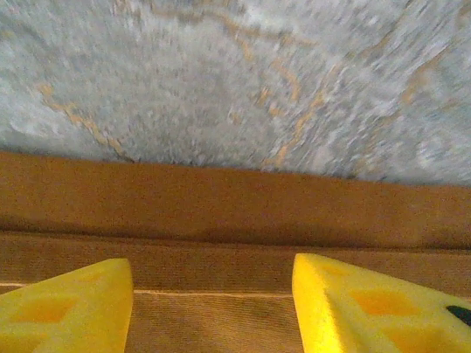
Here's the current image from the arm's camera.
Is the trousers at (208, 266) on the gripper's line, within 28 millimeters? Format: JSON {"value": true}
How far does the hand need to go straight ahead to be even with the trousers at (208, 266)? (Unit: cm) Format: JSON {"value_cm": 1.7}
